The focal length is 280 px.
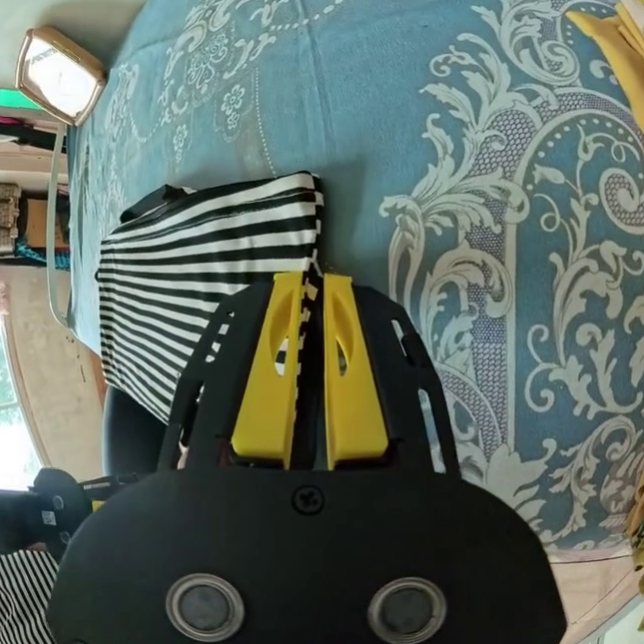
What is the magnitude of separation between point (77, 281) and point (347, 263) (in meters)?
1.271

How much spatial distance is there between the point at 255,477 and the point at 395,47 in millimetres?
292

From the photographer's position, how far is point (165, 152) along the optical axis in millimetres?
379

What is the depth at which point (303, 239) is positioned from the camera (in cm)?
22.8

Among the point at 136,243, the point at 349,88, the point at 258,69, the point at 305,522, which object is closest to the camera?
the point at 305,522

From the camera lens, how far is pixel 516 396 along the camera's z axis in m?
0.167

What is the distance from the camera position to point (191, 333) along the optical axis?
0.354 metres

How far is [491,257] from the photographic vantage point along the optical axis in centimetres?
16.5

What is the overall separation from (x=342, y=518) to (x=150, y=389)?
53.9 centimetres

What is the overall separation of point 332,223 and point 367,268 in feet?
0.166

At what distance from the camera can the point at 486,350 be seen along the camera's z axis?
6.97 inches

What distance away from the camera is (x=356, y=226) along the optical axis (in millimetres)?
217

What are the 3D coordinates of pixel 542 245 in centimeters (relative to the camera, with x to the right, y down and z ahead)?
(14.3, -4.4, 14.4)

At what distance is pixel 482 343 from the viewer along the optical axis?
0.584 ft

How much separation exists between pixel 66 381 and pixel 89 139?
368.9cm

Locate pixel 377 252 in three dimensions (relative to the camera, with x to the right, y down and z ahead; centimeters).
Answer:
(4.4, -5.4, 21.2)

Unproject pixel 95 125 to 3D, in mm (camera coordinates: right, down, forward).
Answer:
(-859, -710, 663)

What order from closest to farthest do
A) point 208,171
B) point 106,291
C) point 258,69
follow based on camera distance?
1. point 258,69
2. point 208,171
3. point 106,291

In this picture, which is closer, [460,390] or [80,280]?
[460,390]

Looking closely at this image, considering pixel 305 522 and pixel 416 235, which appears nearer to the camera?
pixel 305 522

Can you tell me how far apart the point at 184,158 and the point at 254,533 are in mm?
458

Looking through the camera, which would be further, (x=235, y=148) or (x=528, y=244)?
(x=235, y=148)

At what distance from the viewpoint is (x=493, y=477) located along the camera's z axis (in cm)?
17.8
